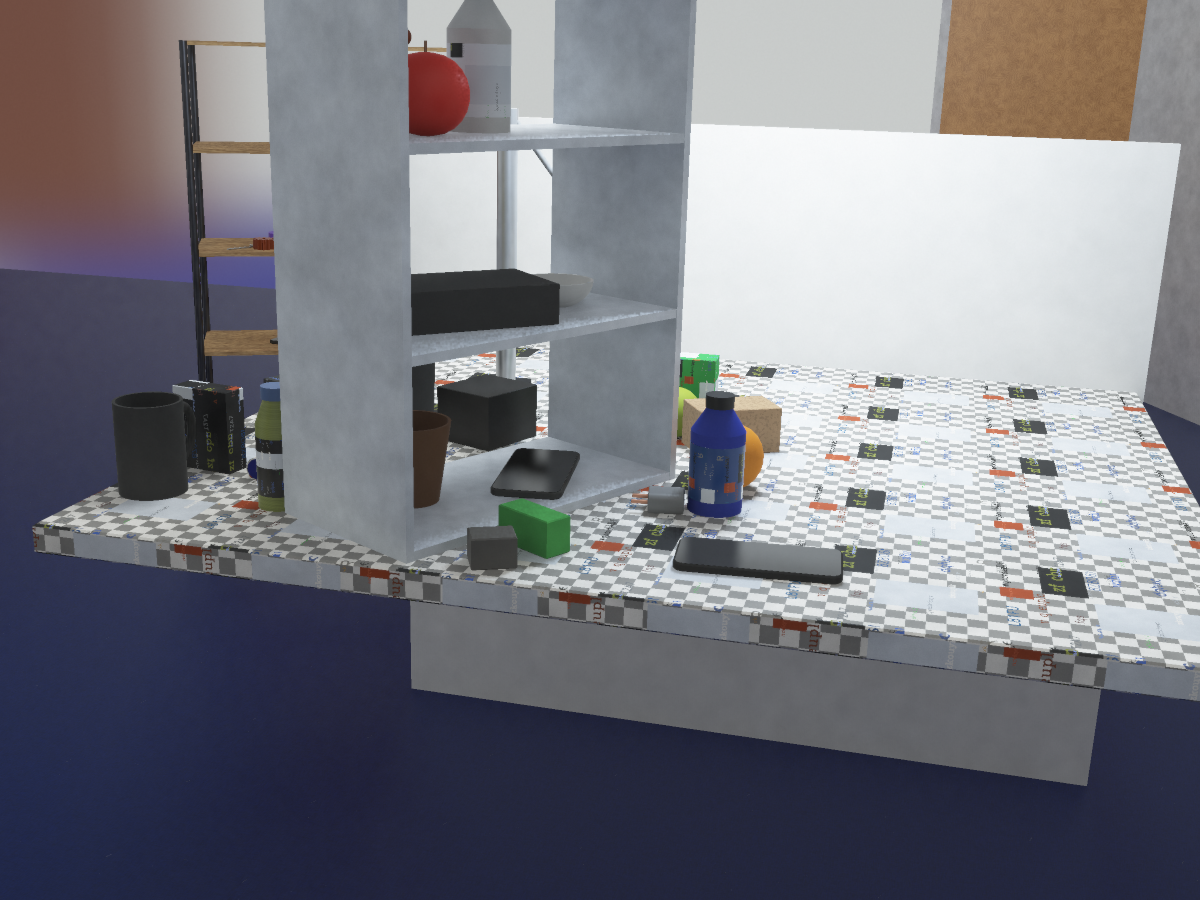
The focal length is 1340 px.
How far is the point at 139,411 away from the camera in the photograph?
1363 mm

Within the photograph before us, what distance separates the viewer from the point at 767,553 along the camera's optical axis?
4.165ft

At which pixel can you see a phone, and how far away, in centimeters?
(536,474), 145.5 centimeters

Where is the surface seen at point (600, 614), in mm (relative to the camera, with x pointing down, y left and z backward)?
(146, 0, -1188)

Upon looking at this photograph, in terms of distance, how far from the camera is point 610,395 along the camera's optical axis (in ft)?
5.07

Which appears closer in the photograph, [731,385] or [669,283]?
[669,283]

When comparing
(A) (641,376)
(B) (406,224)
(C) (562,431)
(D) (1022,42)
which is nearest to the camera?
(B) (406,224)

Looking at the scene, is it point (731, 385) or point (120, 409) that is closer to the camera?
point (120, 409)

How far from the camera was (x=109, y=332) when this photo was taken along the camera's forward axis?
17.361 feet

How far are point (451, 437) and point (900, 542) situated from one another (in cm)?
57.1

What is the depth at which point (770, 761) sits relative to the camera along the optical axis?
7.240 ft

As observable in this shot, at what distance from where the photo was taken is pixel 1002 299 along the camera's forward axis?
1988mm

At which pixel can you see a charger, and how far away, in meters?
(663, 500), 1.385 meters

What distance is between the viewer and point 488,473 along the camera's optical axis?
4.859ft

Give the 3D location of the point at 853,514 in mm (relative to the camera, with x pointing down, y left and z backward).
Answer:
(68, -266, -1411)

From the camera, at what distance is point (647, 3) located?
4.595 ft

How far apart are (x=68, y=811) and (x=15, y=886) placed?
18.8cm

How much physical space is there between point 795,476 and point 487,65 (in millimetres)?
573

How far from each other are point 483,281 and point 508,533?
0.27 m
